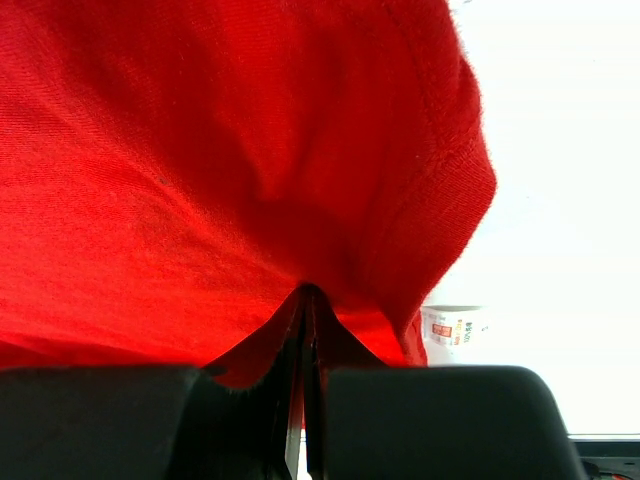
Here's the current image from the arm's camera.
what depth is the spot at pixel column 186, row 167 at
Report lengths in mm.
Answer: 108 mm
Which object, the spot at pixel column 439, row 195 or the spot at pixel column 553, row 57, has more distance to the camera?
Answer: The spot at pixel column 439, row 195
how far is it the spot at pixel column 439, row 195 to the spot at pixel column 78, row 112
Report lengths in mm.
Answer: 94 mm
